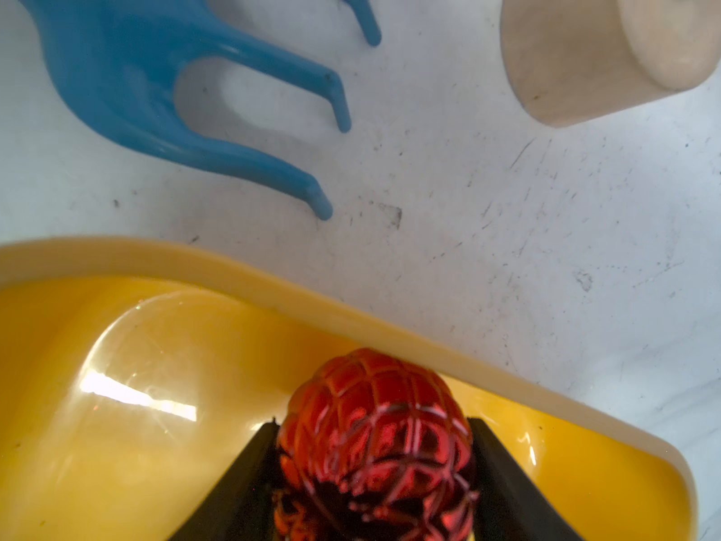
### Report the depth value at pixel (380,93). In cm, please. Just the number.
12.5

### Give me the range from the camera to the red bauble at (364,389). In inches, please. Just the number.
2.9

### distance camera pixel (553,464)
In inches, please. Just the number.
6.0

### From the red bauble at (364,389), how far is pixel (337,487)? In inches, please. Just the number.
0.8

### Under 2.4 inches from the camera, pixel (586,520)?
No.

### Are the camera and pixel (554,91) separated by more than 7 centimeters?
Yes.

